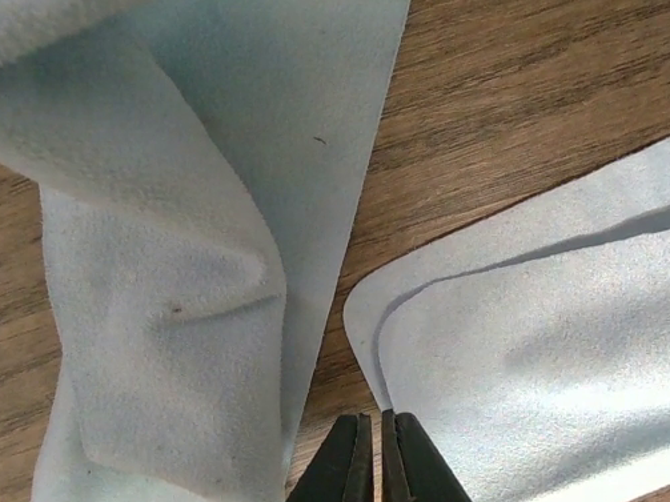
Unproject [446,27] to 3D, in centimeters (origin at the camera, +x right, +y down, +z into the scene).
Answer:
(2.1, -4.1, 9.5)

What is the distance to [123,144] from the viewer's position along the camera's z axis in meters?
0.067

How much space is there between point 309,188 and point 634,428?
0.090m

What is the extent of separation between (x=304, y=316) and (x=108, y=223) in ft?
0.130

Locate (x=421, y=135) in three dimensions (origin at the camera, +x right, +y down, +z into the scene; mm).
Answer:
(17, -22, 99)

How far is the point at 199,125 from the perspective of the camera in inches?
3.39

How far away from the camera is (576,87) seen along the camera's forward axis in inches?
3.84

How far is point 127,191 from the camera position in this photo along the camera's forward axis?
0.070 m

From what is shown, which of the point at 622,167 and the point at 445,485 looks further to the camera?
the point at 622,167

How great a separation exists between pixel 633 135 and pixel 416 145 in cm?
4.4

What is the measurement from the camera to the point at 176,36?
0.311 feet

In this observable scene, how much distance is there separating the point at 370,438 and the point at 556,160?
6.4 centimetres

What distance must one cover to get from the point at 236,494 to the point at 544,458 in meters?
0.067

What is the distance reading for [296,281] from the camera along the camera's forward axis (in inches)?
4.11

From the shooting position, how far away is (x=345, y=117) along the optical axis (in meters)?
0.098

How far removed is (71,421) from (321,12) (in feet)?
0.291

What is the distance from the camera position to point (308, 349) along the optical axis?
108mm

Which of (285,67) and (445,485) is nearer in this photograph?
(445,485)

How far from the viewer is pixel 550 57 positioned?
3.80 inches

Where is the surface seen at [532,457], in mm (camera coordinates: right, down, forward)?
(44, 47, 114)

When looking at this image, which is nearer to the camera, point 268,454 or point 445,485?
point 445,485
